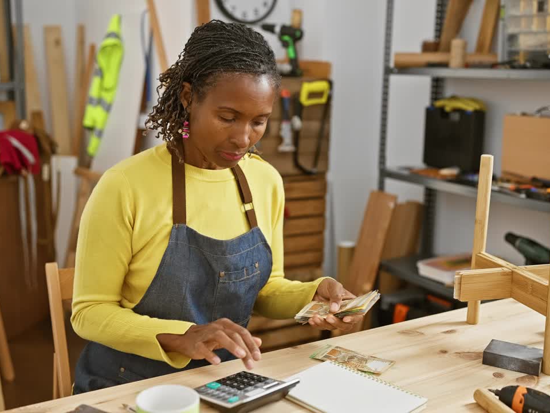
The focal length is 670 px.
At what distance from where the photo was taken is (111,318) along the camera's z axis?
151 cm

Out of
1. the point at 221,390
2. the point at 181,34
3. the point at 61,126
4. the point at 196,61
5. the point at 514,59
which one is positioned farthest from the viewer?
the point at 61,126

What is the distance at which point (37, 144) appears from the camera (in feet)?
13.2

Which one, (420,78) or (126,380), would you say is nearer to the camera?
(126,380)

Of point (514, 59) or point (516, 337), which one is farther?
point (514, 59)

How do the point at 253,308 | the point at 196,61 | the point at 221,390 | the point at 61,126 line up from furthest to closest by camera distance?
the point at 61,126 > the point at 253,308 > the point at 196,61 > the point at 221,390

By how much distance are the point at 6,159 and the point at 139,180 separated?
95.7 inches

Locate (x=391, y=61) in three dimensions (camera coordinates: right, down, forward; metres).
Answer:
(0.69, -0.86, 3.99)

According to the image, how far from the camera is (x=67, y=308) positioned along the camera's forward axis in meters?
4.18

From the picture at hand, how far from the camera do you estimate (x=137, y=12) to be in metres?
4.14

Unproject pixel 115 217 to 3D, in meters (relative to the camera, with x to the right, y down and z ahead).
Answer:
(-0.37, 0.02, 1.55)

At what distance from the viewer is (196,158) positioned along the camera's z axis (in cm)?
167

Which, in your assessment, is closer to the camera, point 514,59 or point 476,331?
point 476,331

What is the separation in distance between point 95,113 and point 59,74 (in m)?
0.76

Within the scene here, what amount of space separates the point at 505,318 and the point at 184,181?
91cm

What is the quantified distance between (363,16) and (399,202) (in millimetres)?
1153

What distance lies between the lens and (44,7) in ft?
15.4

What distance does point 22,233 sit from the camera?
4.16 m

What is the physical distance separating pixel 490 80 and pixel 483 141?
0.31 metres

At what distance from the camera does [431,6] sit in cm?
373

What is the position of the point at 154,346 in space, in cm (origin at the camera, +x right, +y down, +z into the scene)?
(-26, 30, 145)

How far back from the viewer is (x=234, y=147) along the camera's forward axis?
1.54 m

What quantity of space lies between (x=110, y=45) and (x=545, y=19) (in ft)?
8.03
